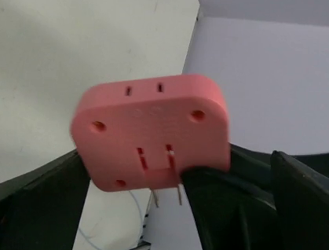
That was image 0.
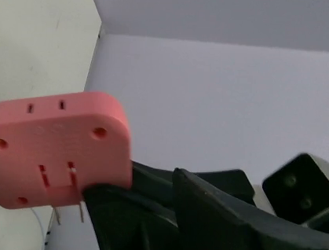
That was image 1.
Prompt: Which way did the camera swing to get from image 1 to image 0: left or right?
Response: Left

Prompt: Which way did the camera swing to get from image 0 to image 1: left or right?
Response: Right

